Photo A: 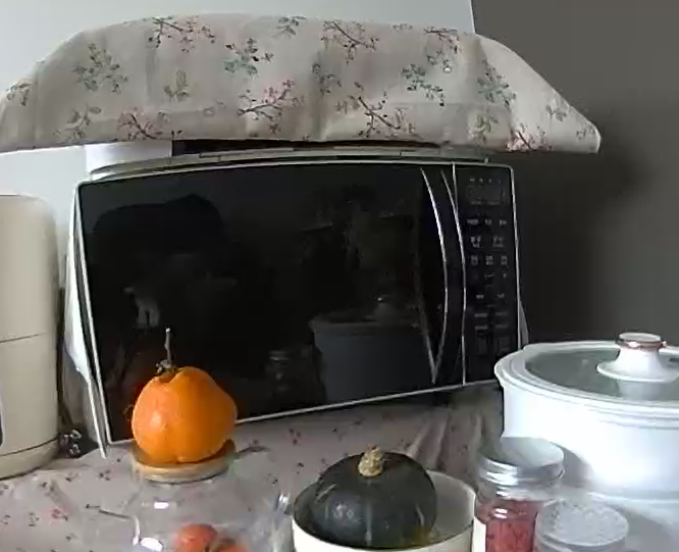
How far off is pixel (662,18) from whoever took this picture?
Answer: 0.647 m
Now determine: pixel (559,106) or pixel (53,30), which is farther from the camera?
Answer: Pixel (53,30)
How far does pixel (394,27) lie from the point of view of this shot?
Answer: 0.607 m
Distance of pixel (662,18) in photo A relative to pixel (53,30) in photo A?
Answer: 0.789 m
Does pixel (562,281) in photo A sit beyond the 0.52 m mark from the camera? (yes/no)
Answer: Yes
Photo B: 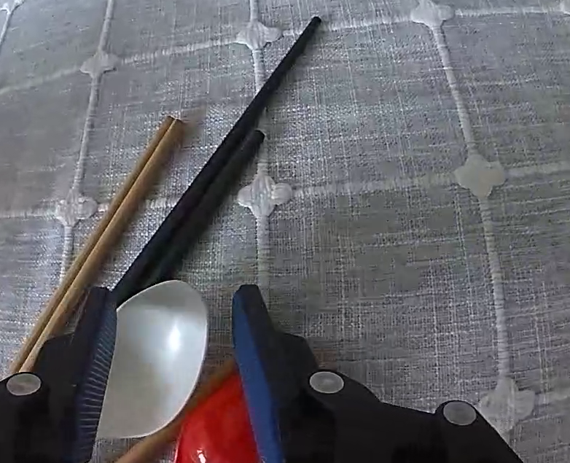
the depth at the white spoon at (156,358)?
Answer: 0.120 m
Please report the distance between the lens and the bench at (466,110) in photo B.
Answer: 0.143 m
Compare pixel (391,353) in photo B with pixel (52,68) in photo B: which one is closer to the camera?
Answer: Pixel (391,353) in photo B
